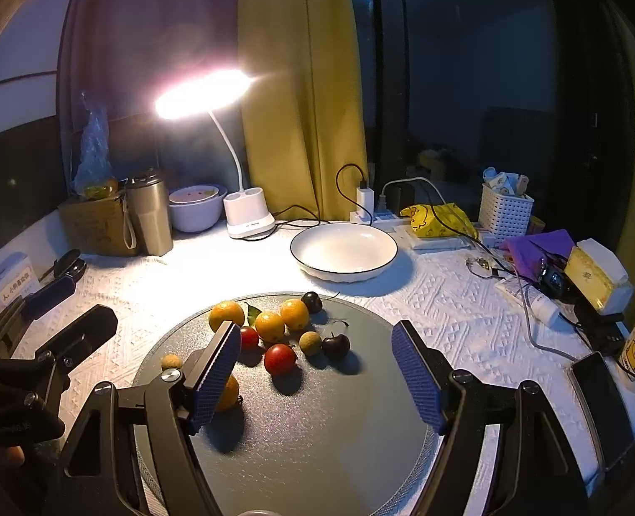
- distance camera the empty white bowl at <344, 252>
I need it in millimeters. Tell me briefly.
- Estimated at 450 mm.
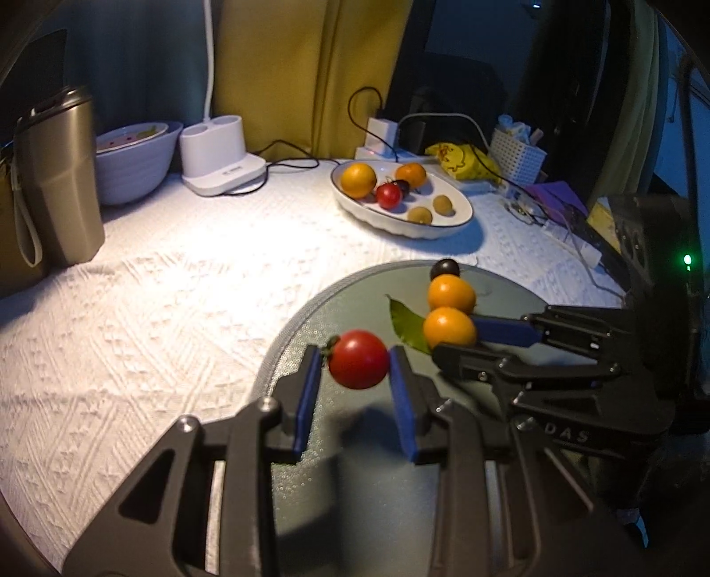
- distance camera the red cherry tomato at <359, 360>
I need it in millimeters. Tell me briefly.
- Estimated at 108 mm.
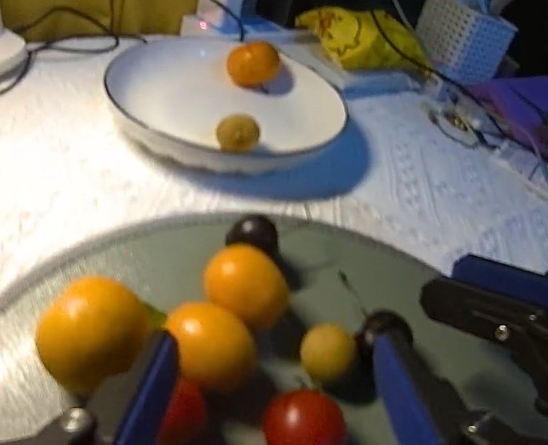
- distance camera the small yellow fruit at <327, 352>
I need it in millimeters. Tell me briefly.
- Estimated at 160 mm.
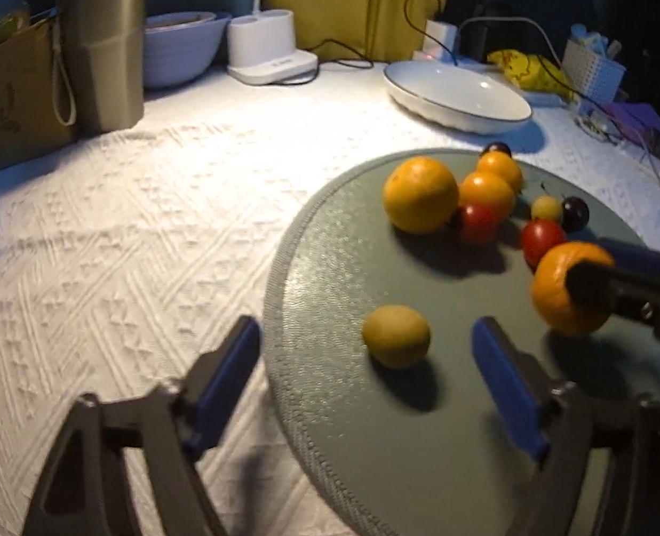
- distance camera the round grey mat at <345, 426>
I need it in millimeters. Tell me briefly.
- Estimated at 118 mm.
